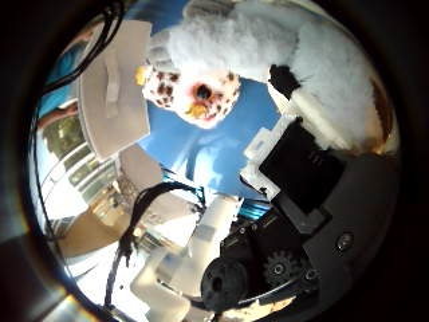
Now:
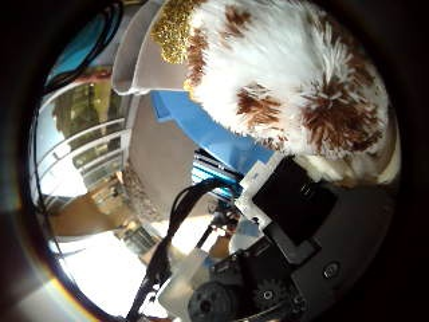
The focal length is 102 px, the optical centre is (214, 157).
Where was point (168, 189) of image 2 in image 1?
hidden
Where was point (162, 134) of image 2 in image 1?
hidden
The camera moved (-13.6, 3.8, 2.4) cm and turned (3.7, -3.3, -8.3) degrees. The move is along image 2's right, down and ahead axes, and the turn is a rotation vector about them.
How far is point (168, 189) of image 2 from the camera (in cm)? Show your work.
Match in image 1: hidden, so can't triangulate
Depth by eye ≈ 230.3 cm
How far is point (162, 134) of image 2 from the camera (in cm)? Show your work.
Match in image 1: hidden, so can't triangulate
Depth by eye ≈ 158.4 cm
